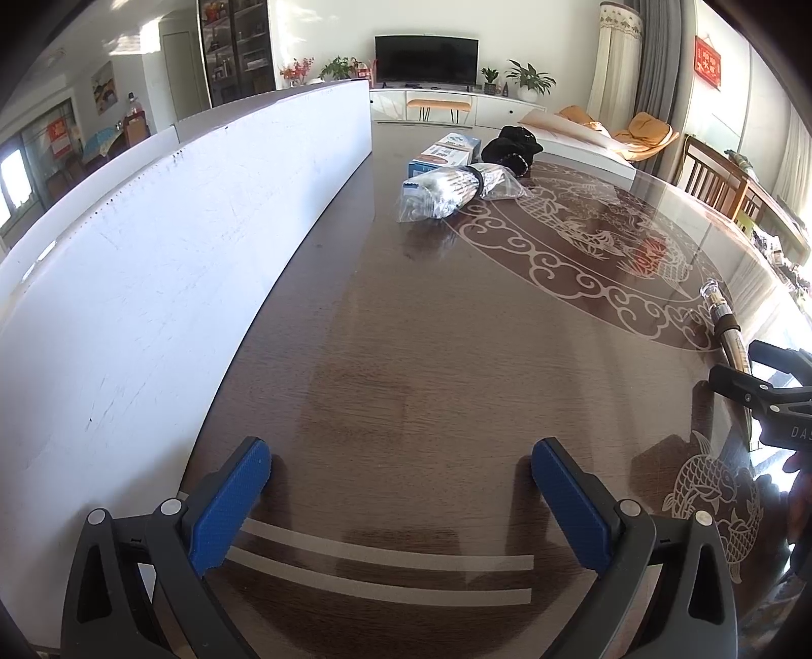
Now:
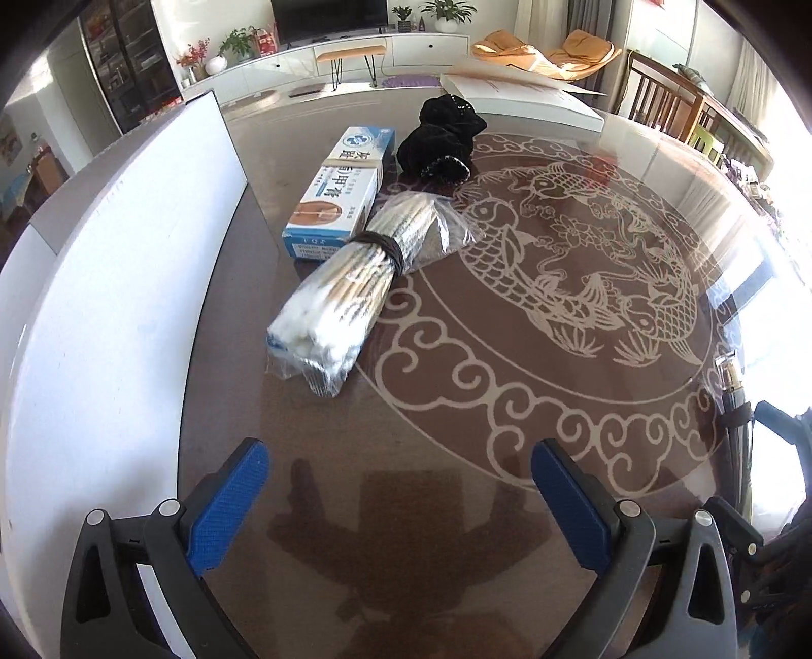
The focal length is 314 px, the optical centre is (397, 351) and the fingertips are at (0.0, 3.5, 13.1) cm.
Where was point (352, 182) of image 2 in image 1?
[454, 154]
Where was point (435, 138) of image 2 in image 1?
[508, 144]
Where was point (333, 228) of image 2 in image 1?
[443, 166]
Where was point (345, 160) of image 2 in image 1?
[449, 145]
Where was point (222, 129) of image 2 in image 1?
[366, 103]
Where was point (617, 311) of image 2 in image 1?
[620, 249]
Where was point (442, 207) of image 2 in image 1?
[510, 175]
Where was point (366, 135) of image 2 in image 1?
[462, 138]
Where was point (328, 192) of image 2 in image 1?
[438, 154]
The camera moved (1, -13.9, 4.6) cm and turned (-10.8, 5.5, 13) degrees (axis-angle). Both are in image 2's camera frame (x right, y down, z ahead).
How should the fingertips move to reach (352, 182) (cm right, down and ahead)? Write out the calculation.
In image 1: (454, 154)
Lens distortion: too large to triangulate
Depth by eye ≈ 17.4 cm
Right of the camera ≈ -2.8 cm
Down from the camera ≈ -10.5 cm
From the fingertips = (right, down, depth) − fingertips = (-2.8, -10.5, 17.4) − (0.0, 3.5, 13.1) = (-2.8, -14.0, 4.3) cm
Between the fingers? no
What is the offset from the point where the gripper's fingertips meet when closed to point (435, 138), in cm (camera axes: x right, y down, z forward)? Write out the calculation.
In image 1: (508, 144)
Lens distortion: too large to triangulate
Depth by eye ≈ 18.2 cm
Right of the camera ≈ 2.6 cm
Down from the camera ≈ -15.0 cm
From the fingertips = (right, down, depth) − fingertips = (2.6, -15.0, 18.2) − (0.0, 3.5, 13.1) = (2.6, -18.5, 5.1) cm
Between the fingers? no
